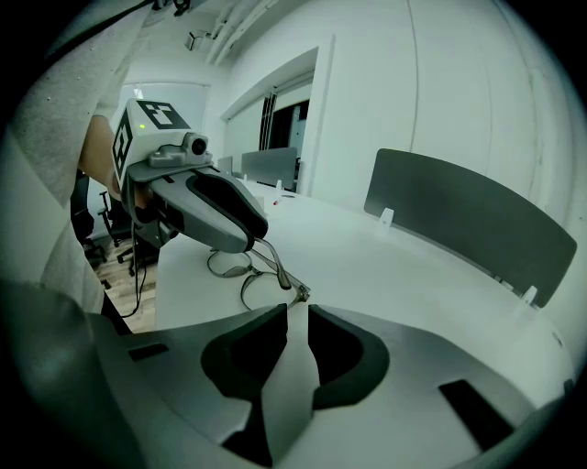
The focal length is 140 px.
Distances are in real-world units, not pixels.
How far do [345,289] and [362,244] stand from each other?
0.15m

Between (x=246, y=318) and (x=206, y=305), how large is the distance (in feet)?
0.20

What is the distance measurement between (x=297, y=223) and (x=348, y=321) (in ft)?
0.91

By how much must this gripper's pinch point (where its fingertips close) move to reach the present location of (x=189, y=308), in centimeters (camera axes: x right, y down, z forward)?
(-9.0, 1.2, -0.7)

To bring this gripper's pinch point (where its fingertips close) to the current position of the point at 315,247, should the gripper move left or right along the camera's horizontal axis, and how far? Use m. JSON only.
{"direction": "right", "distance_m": 0.043}

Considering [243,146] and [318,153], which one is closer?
[318,153]

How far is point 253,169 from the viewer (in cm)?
108.1

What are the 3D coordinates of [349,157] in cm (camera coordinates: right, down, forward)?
(26.2, -38.6, 58.9)

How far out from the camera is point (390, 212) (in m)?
0.42

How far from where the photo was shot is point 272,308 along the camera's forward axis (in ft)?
0.33

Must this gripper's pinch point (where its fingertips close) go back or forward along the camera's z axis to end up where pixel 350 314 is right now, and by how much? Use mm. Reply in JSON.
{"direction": "back", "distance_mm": 27}

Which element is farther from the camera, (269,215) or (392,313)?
(269,215)

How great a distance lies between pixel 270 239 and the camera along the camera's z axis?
0.24 m

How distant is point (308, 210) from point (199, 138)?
1.260 feet

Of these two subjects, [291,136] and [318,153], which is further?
[291,136]

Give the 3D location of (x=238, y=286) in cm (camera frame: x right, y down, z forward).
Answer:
(-6.0, 5.3, 13.6)

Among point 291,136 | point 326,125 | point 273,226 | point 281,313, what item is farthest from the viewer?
point 291,136

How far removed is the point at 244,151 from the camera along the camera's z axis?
5.267 ft

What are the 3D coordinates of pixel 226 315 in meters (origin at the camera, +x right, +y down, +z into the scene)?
(-0.060, 0.068, 0.103)

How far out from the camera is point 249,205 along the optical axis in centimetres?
14.4

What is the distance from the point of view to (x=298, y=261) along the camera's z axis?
194mm

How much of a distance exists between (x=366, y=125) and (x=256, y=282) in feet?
2.45

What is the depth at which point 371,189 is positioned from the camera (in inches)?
17.78

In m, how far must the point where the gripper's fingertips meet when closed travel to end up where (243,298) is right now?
0.05

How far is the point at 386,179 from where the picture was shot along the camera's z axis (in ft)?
1.32

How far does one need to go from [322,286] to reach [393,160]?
1.563ft

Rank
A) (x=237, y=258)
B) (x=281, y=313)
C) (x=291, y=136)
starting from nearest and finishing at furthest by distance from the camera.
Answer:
(x=281, y=313) < (x=237, y=258) < (x=291, y=136)
